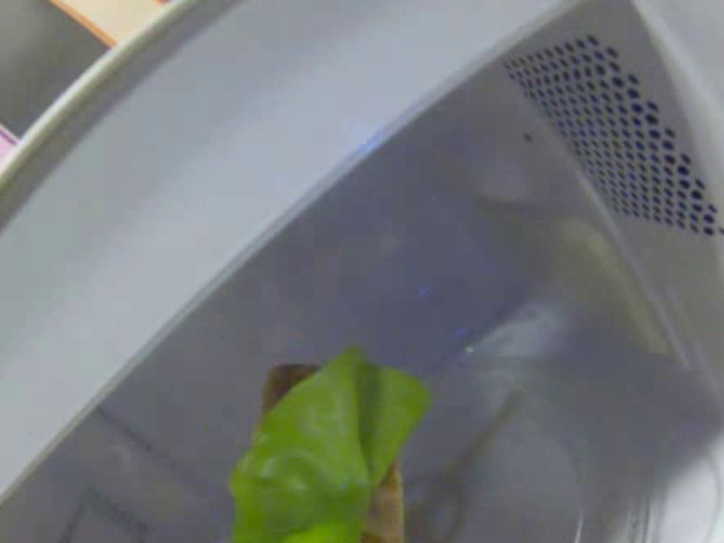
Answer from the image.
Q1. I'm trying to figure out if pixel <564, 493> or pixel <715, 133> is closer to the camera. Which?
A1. Pixel <715, 133>.

